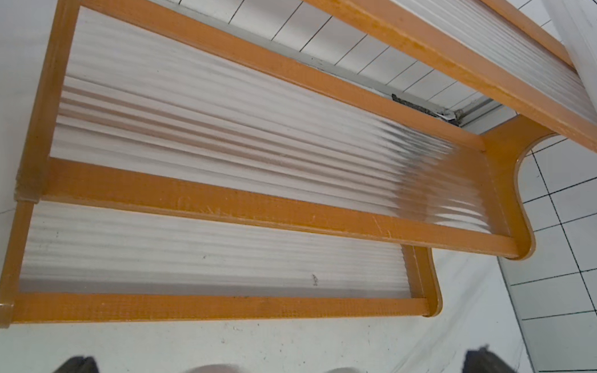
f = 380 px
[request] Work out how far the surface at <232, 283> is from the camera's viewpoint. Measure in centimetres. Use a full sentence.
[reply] The z-distance from the camera to the surface at <232, 283> is 39.4 centimetres.
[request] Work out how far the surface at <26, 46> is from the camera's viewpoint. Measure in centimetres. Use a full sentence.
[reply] The z-distance from the camera to the surface at <26, 46> is 34.1 centimetres.
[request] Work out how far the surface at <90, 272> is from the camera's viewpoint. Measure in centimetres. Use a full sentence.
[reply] The z-distance from the camera to the surface at <90, 272> is 31.5 centimetres.
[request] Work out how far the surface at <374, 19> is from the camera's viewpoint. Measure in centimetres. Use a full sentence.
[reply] The z-distance from the camera to the surface at <374, 19> is 16.4 centimetres.
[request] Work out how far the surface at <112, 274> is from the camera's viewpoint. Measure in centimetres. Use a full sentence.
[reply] The z-distance from the camera to the surface at <112, 274> is 32.6 centimetres.
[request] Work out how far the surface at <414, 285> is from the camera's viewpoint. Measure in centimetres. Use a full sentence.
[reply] The z-distance from the camera to the surface at <414, 285> is 55.7 centimetres.
